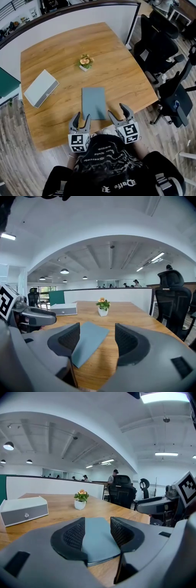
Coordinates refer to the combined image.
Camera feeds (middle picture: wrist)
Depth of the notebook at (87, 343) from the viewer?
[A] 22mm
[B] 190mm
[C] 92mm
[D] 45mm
[B]
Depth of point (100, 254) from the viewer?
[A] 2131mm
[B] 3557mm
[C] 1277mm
[B]
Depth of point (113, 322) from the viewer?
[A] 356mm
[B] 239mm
[A]
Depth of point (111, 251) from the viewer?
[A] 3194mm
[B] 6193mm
[A]
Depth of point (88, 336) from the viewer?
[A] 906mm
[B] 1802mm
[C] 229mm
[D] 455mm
[C]
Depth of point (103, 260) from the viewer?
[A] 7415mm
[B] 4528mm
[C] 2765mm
[B]
